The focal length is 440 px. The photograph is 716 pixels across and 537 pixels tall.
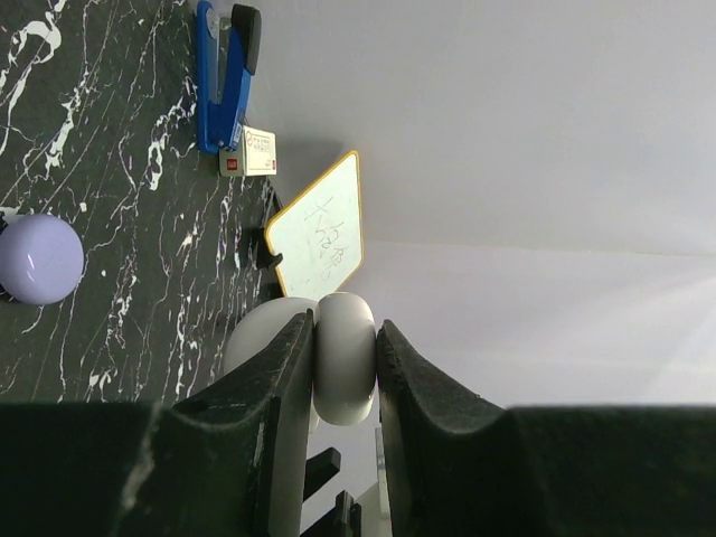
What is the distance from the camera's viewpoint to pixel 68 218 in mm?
272

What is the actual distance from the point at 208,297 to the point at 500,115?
0.45 m

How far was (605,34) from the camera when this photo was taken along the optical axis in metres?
0.48

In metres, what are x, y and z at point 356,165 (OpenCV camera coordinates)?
(0.011, -0.171, 0.706)

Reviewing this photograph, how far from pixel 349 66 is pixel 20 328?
45.0 centimetres

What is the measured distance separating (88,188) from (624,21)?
0.54 metres

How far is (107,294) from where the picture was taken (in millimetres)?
312

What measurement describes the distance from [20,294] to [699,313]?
41.06 inches

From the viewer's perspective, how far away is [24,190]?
238mm

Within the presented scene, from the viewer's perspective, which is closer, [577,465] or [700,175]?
[577,465]

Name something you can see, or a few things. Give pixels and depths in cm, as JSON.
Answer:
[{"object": "white charging case", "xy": [340, 364], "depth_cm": 13.0}, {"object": "pale purple round case", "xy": [39, 258], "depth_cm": 22.5}]

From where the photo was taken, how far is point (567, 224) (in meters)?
0.84

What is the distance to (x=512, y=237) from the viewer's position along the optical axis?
0.90 meters

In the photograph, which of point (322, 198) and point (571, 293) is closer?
point (322, 198)

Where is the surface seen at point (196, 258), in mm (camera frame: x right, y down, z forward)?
(-158, -13, 452)

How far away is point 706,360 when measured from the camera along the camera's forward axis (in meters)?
0.80

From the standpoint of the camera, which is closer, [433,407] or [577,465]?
[577,465]

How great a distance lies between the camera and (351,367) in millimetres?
130
